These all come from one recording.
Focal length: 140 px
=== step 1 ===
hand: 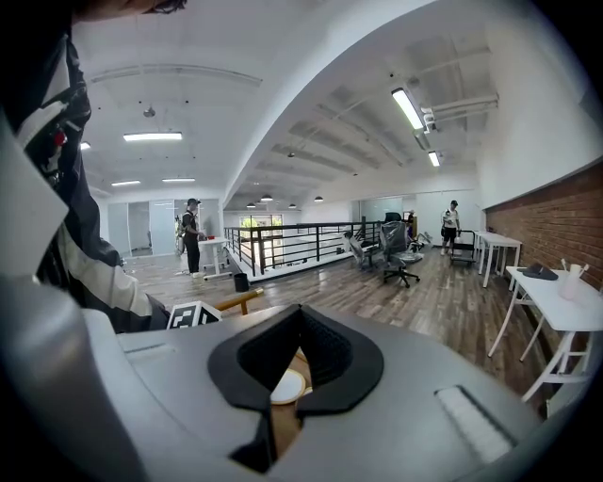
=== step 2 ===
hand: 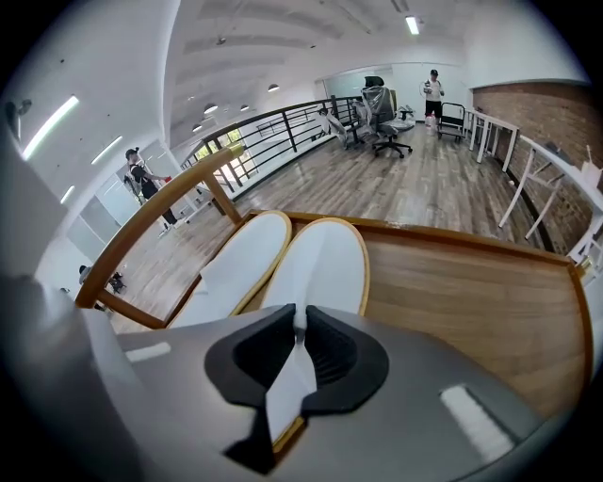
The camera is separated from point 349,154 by 219 cm.
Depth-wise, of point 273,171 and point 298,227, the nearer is point 298,227.
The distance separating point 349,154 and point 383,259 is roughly 260 cm.
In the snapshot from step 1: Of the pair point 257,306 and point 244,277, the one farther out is point 244,277.
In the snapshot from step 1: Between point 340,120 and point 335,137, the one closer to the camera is point 340,120.
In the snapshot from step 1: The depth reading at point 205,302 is 173 cm.
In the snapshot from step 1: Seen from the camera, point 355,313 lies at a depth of 149 cm.
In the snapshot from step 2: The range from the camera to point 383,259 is 14 cm.
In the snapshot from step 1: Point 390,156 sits 415 cm from the camera.
